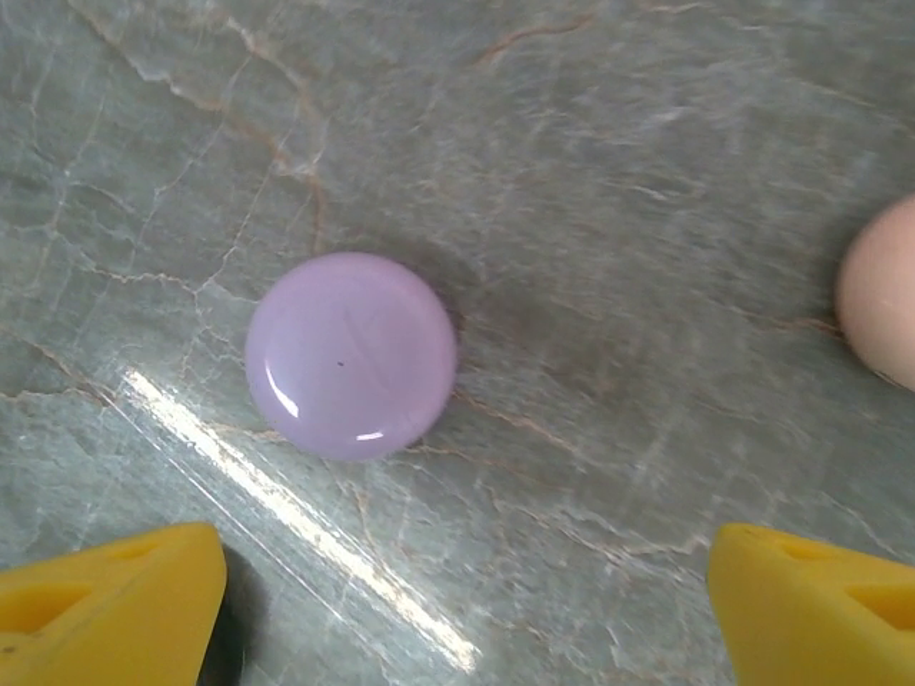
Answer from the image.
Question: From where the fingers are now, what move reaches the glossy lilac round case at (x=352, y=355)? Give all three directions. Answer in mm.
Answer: Left: 25 millimetres, up: 14 millimetres and forward: 42 millimetres.

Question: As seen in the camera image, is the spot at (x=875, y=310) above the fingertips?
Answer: Yes.

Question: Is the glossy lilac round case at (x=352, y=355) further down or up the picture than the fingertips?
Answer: Up.

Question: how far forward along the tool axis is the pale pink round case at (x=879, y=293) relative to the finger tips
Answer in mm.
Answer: 48 millimetres.

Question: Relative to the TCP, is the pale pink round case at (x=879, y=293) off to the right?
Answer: Yes.

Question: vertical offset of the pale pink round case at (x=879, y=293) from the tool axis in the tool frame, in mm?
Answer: Up: 27 millimetres.

